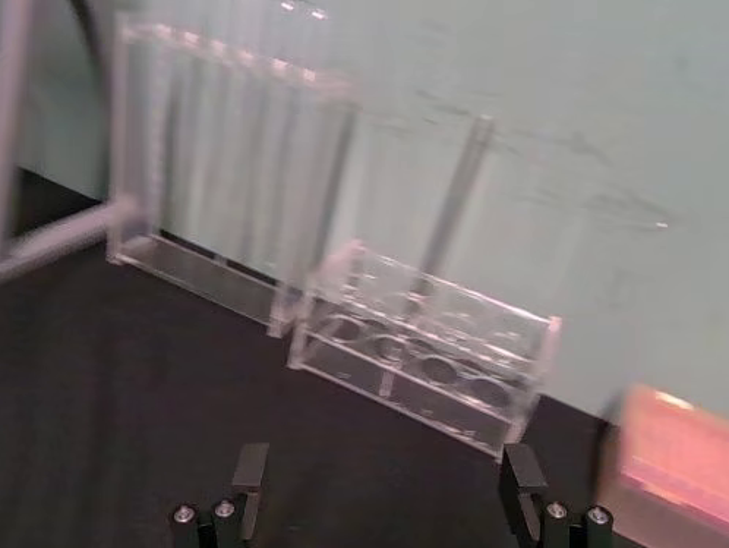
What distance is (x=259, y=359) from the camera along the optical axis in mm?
394

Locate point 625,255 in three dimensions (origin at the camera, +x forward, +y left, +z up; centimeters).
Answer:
(37.7, -17.1, 1.2)

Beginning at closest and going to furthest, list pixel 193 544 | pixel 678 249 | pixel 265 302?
pixel 193 544, pixel 678 249, pixel 265 302

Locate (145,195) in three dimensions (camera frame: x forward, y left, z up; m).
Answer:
(0.458, 0.175, 0.063)

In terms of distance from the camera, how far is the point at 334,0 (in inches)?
15.42

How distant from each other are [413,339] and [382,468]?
0.410 feet

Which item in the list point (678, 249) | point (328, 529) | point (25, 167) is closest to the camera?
point (328, 529)

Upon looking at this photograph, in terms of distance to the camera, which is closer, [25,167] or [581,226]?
[581,226]

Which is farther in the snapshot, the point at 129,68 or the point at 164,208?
the point at 164,208

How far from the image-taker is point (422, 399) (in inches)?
15.42

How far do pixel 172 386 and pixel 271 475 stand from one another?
0.089 meters

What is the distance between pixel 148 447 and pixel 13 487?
64 millimetres

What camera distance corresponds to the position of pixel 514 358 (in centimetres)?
42.6

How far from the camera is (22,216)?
49.1 centimetres

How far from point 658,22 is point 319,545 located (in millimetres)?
335

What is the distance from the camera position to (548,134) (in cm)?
36.9

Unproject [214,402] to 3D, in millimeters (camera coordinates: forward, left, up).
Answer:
(349, 91, -78)

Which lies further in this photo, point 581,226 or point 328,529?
point 581,226

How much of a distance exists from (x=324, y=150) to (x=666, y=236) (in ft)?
0.794

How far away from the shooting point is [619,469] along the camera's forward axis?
32.7 cm

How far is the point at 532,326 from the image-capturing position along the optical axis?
41.7 centimetres

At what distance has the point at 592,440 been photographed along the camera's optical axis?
40.2cm

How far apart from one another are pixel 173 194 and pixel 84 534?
0.311 metres
